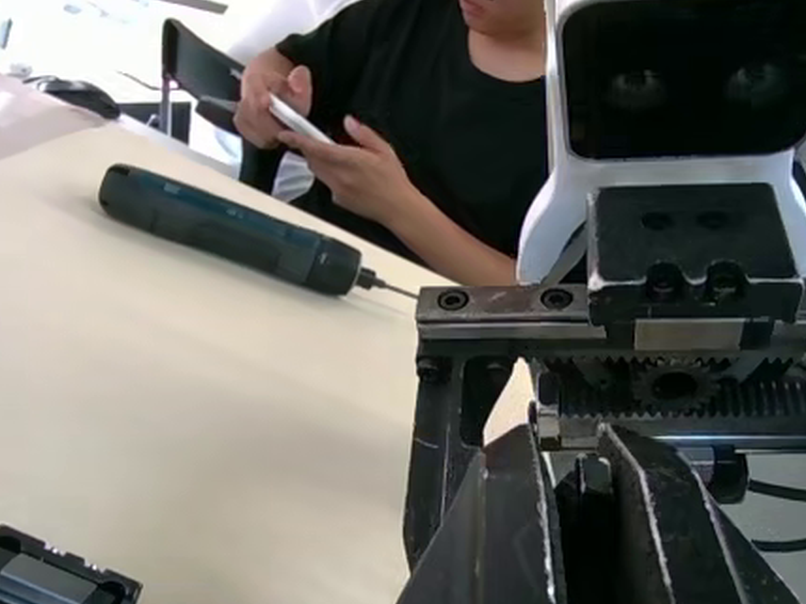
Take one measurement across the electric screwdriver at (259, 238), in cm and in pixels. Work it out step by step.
True size ≈ 3.8 cm
Endpoints: (249, 266), (268, 215)
Apparent size = sqrt((268 - 249)^2 + (266 - 215)^2) = 54 px
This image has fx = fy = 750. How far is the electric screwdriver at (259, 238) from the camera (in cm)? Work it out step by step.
Distance from the camera = focal length * true size / apparent size = 750 * 3.8 / 54 = 52.8 cm
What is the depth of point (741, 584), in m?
0.065
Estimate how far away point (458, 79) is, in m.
0.939
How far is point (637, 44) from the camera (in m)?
0.107
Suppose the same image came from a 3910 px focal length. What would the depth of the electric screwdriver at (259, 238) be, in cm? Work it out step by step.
Distance from the camera = focal length * true size / apparent size = 3910 * 3.8 / 54 = 275.1 cm
